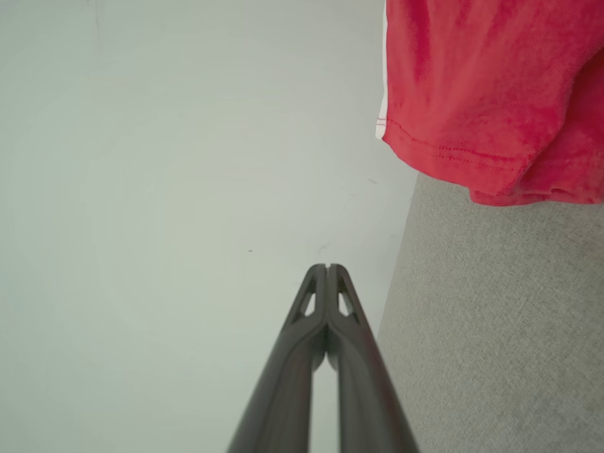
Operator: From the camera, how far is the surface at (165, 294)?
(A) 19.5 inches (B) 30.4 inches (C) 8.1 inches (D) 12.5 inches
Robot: B
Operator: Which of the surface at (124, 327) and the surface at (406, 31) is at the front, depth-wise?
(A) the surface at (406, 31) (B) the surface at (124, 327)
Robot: A
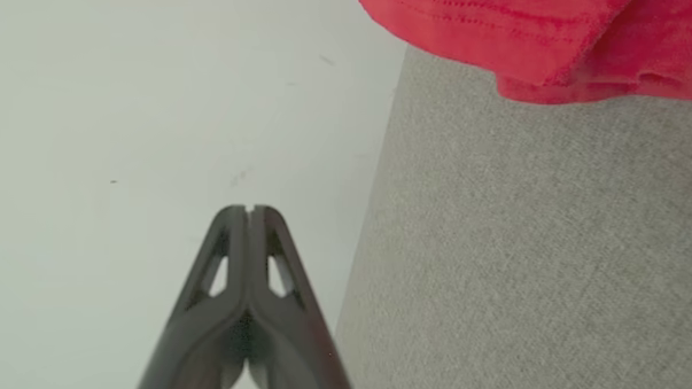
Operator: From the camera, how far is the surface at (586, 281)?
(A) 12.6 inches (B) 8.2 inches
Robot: B
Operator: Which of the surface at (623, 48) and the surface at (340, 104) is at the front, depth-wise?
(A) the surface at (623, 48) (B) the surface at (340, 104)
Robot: A
